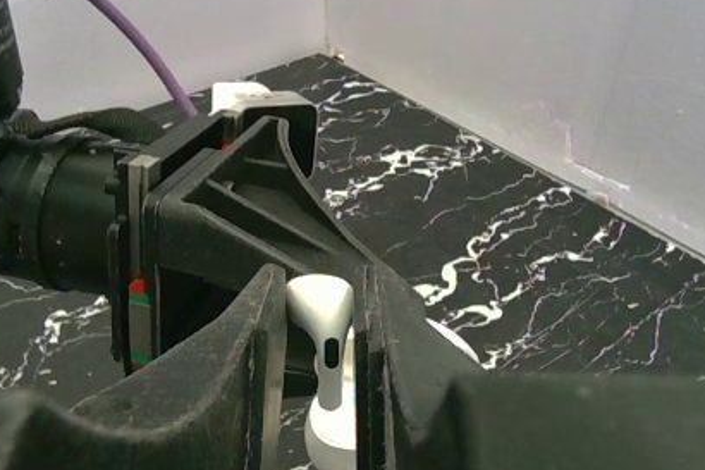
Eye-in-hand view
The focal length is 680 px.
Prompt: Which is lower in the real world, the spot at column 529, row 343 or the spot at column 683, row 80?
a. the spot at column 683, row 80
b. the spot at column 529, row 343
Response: b. the spot at column 529, row 343

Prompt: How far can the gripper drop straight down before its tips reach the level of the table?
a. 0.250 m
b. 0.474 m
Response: a. 0.250 m

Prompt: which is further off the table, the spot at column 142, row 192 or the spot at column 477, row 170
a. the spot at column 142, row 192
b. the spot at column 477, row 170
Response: a. the spot at column 142, row 192

